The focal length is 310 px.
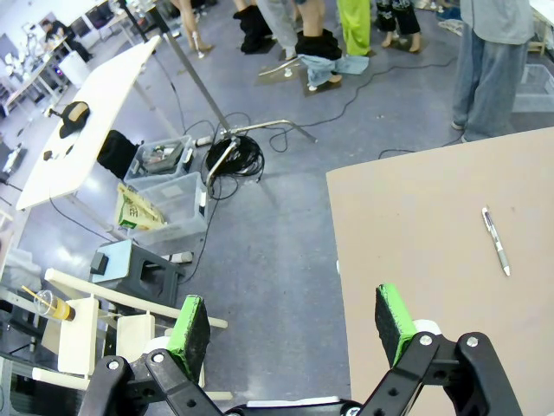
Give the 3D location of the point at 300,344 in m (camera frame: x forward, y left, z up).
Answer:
(1.332, -0.108, -0.595)

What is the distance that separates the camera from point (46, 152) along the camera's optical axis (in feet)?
4.268

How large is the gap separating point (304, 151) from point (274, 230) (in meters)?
0.565

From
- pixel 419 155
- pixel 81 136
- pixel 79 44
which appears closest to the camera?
pixel 419 155

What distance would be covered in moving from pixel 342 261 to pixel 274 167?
142.1 cm

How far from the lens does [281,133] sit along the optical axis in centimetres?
207.7

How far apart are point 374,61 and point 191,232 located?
6.059ft

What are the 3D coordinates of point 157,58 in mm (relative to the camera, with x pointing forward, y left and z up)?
(3711, 1617, 2091)

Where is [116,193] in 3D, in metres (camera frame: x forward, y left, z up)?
(2.395, 1.343, 0.157)

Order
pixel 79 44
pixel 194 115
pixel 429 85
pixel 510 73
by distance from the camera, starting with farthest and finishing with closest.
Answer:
pixel 79 44
pixel 194 115
pixel 429 85
pixel 510 73

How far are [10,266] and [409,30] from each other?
358.2 cm

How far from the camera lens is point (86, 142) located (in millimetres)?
1198

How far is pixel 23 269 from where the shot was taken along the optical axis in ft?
6.288

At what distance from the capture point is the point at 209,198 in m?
1.984

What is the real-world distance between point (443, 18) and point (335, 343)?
2900 mm

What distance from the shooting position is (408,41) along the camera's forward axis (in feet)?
6.813

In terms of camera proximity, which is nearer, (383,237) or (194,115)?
(383,237)

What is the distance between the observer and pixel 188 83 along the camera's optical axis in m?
2.973

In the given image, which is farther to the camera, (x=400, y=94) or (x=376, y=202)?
(x=400, y=94)

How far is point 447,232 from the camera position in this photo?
1.741ft

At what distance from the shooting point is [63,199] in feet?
8.789

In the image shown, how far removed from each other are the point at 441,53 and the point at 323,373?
238.0 cm

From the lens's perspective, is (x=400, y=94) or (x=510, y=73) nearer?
(x=510, y=73)
